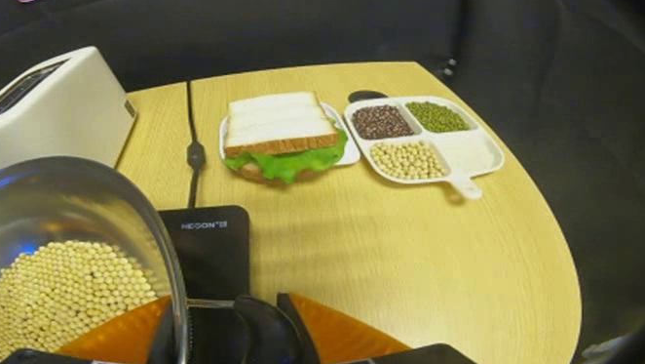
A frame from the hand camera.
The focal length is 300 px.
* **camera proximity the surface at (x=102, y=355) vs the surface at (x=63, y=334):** the surface at (x=102, y=355)
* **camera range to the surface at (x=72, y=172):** 13.9 cm
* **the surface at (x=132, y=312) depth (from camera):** 9.5 cm
